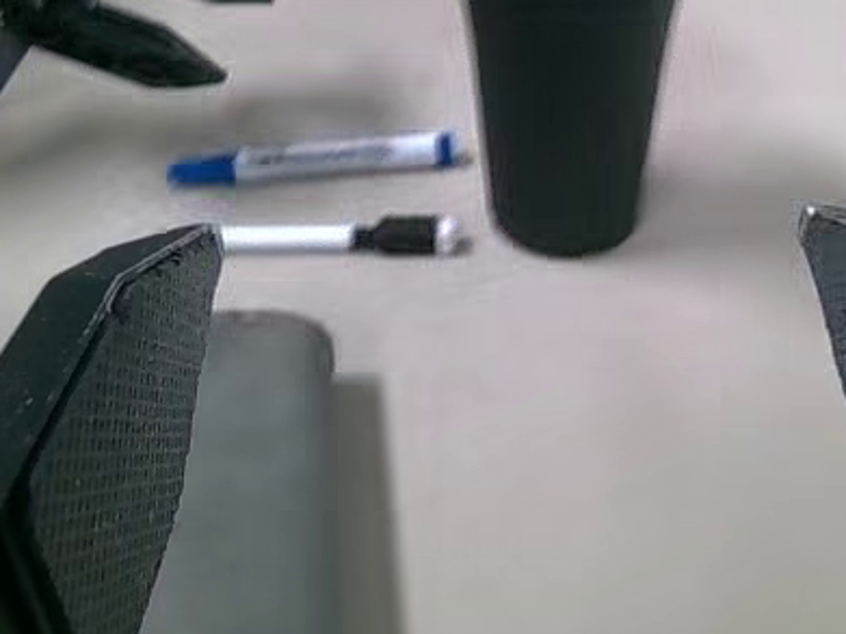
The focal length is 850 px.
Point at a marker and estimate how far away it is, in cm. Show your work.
Pixel: (427, 150)
Edges: (169, 172), (460, 147)
Size in the image = √((460 - 169)² + (172 - 147)²) = 292 px
Real size ≈ 12.9 cm
Distance = focal length × real size / size in the image = 850 × 12.9 / 292 = 37.6 cm
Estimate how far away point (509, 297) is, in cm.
30.7
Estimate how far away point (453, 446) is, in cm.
25.3
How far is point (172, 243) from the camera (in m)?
0.089
